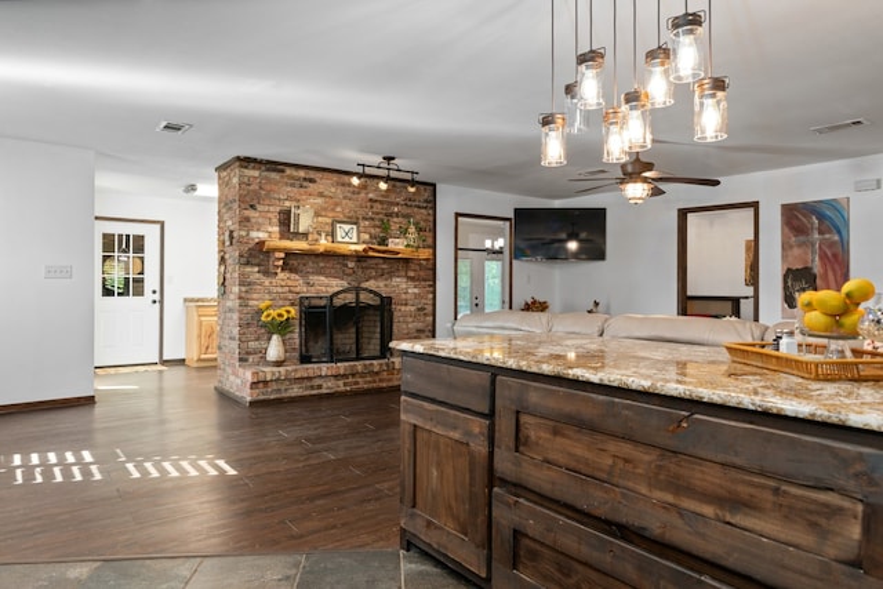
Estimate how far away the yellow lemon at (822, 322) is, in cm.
153.6
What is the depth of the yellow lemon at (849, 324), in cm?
150.4
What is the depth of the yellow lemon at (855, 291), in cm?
152.7
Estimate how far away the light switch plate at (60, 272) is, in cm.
529.7
